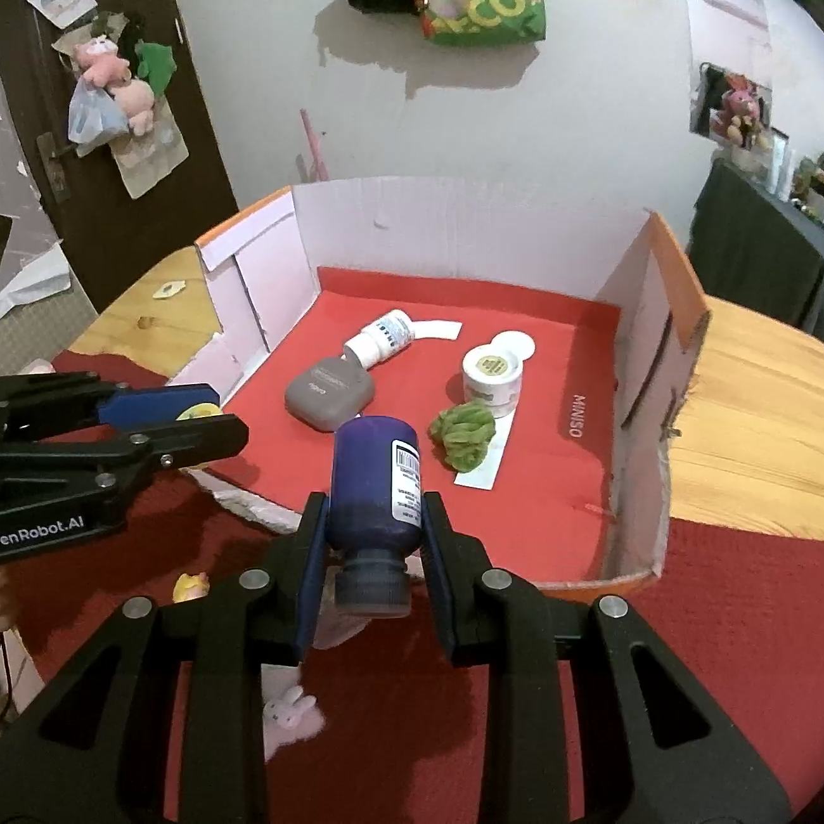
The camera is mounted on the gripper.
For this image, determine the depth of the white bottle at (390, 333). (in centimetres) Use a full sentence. The estimated depth of the white bottle at (390, 333) from the camera is 26.5 centimetres.
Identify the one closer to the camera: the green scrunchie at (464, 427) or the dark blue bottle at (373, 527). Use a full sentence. Between the green scrunchie at (464, 427) and the dark blue bottle at (373, 527), the one closer to the camera is the dark blue bottle.
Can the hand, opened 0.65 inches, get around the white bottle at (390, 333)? No
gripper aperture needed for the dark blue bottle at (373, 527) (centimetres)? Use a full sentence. A grasp on the dark blue bottle at (373, 527) requires a jaw opening of about 2.5 centimetres.
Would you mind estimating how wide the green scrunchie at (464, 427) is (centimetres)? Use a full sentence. For the green scrunchie at (464, 427), the width is 3.0 centimetres.
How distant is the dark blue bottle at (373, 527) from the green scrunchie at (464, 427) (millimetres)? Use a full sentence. Measured point to point, the green scrunchie at (464, 427) and the dark blue bottle at (373, 527) are 111 millimetres apart.
